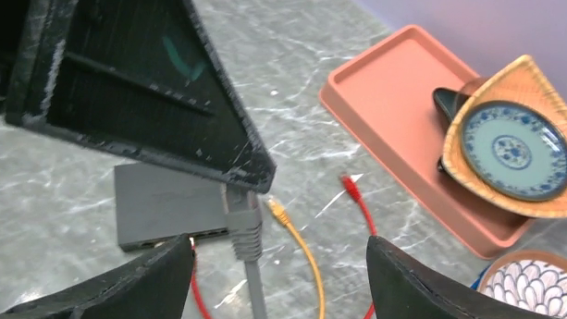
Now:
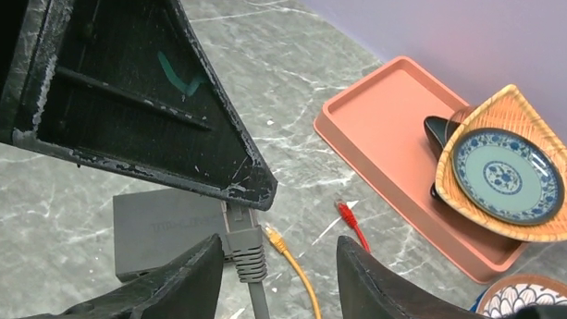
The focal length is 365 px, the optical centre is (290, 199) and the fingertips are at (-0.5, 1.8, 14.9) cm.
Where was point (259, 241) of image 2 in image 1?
[256, 221]
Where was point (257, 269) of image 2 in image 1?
[253, 249]
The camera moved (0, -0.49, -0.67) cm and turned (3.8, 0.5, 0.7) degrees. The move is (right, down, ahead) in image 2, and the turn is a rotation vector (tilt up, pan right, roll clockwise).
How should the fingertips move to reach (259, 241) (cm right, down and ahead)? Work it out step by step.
Match in image 1: (256, 221)
Lens distortion: small
Corrected for the turn = (256, 221) rotated by (-3.8, -0.5, -0.7) degrees = (253, 246)
Disparity in x = 253 - 259 = -6 px, too small to triangulate
Depth by eye ≈ 14.6 cm
Right of the camera = (x - centre x) · depth / focal length = (259 - 290) · 14.6 / 365 = -1.2 cm
Down from the camera = (y - centre y) · depth / focal length = (241 - 199) · 14.6 / 365 = 1.7 cm
Offset = (right, down, depth) - fingertips = (-1.2, 1.7, 14.6) - (-0.5, 1.8, 14.9) = (-0.7, -0.1, -0.3) cm
Between the fingers? yes
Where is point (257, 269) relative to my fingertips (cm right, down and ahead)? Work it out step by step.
Match in image 1: (253, 249)
Lens distortion: small
Corrected for the turn = (253, 249) rotated by (-3.8, -0.5, -0.7) degrees = (250, 274)
Disparity in x = 250 - 257 = -7 px, too small to triangulate
Depth by eye ≈ 14.8 cm
Right of the camera = (x - centre x) · depth / focal length = (257 - 290) · 14.8 / 365 = -1.3 cm
Down from the camera = (y - centre y) · depth / focal length = (269 - 199) · 14.8 / 365 = 2.8 cm
Offset = (right, down, depth) - fingertips = (-1.3, 2.8, 14.8) - (-0.5, 1.8, 14.9) = (-0.8, 1.0, -0.1) cm
Between the fingers? yes
